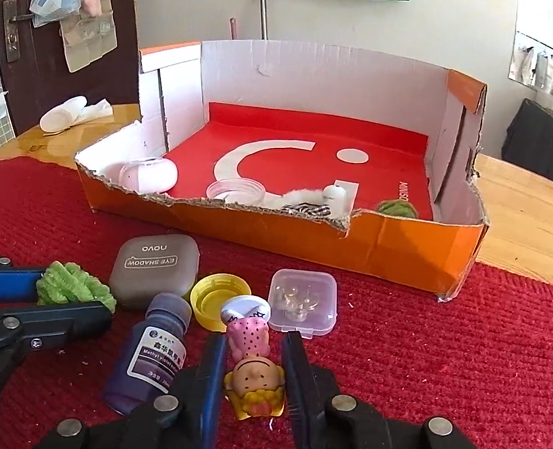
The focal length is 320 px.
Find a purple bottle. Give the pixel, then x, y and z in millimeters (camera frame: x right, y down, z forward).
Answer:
[146, 354], at (-50, 49, 108)

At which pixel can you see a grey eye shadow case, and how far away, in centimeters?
[155,271], 15.5 centimeters

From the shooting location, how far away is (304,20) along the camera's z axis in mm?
1127

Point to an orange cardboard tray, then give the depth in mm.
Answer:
[357,245], 157 mm

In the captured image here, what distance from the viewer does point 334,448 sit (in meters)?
0.062

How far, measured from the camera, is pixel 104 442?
0.183 ft

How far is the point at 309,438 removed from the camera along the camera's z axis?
0.213ft

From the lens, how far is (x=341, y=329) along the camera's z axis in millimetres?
151

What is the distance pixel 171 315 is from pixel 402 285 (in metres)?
0.129

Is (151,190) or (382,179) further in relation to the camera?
(382,179)

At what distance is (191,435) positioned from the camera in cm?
6.4

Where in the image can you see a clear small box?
(303,300)

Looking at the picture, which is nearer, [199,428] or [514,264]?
[199,428]

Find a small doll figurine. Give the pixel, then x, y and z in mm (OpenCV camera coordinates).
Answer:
(254, 375), at (-7, 49, 97)

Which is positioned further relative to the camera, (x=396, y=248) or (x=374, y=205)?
(x=374, y=205)

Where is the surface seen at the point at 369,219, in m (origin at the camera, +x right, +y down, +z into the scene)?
(0.041, -0.003, 0.137)

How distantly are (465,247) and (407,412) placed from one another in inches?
3.32

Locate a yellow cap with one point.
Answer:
[215,300]

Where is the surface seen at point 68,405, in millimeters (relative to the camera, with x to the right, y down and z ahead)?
(-96, 81, 106)

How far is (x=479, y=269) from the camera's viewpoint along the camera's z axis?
191 millimetres

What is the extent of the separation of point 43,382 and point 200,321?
3.58 inches

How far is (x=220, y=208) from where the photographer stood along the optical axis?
0.161 metres

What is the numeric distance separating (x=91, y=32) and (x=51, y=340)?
4.870ft
